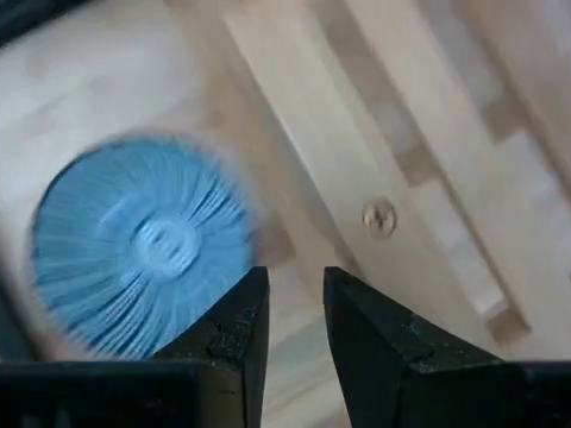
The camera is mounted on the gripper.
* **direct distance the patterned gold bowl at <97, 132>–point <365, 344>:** No patterned gold bowl in view.
* **small grey-blue ribbed bowl (x, y):** <142, 262>
